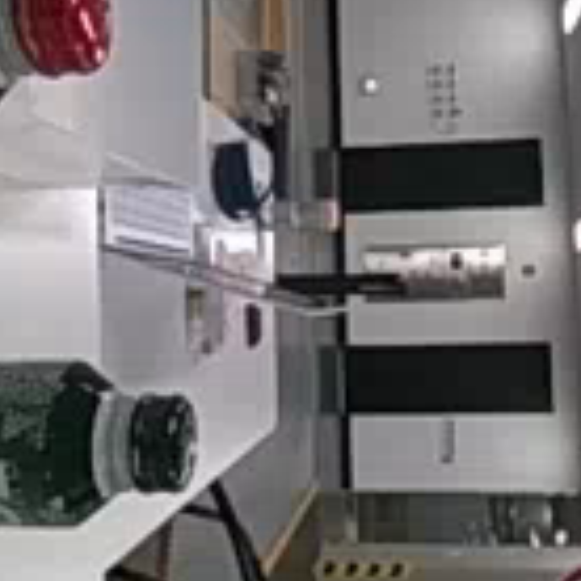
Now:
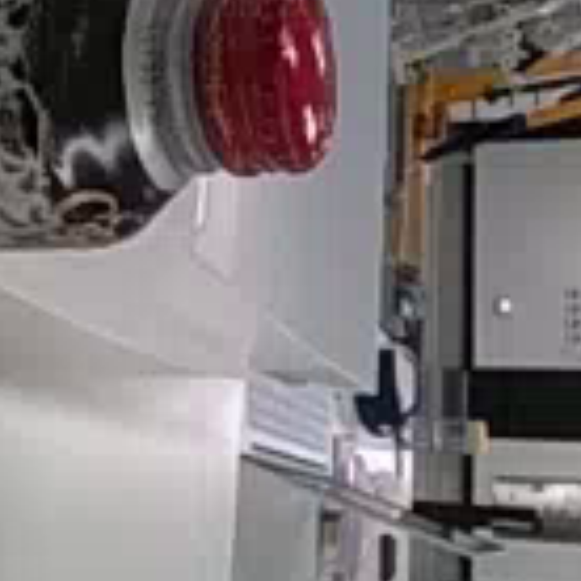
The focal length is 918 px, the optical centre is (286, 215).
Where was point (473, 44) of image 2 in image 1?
out of view
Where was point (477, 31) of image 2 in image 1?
out of view
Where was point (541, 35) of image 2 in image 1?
out of view
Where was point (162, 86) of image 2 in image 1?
out of view
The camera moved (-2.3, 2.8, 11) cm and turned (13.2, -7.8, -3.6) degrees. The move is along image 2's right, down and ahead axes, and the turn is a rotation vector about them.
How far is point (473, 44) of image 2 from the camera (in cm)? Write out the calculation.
Match in image 1: out of view, so can't triangulate
Depth ≈ 445.4 cm
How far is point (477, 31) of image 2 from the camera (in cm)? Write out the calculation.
Match in image 1: out of view, so can't triangulate
Depth ≈ 438.1 cm
